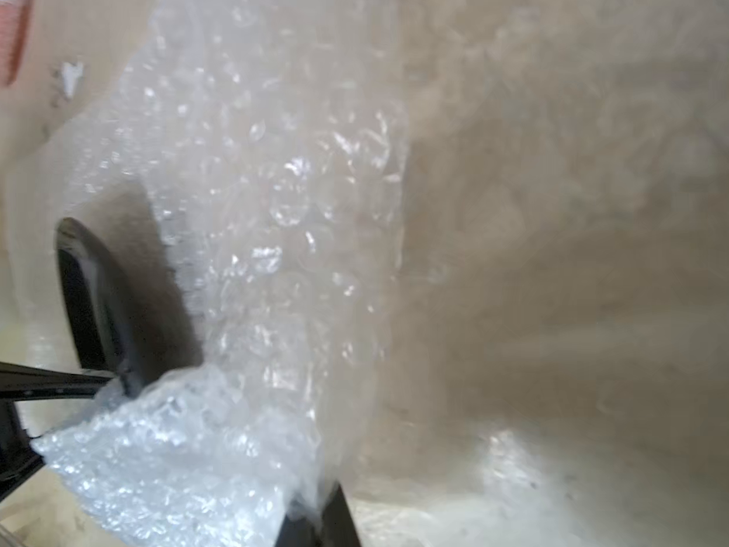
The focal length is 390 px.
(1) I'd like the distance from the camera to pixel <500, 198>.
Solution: approximately 11.0 cm
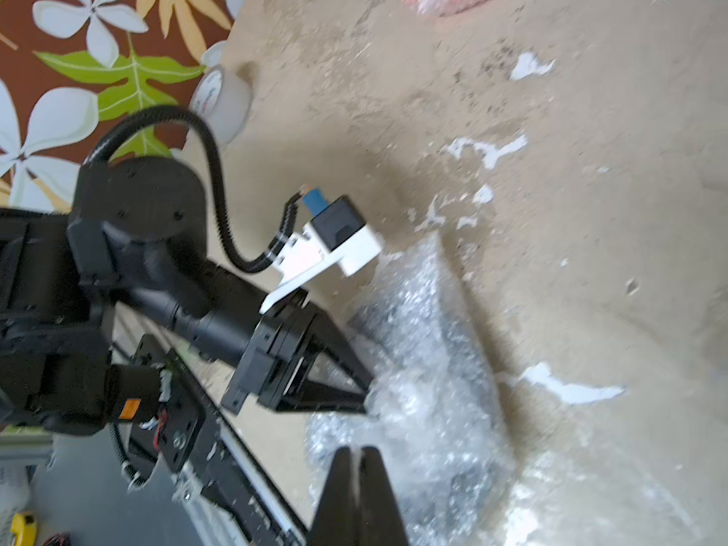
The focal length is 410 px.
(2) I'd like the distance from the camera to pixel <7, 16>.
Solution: approximately 52.3 cm
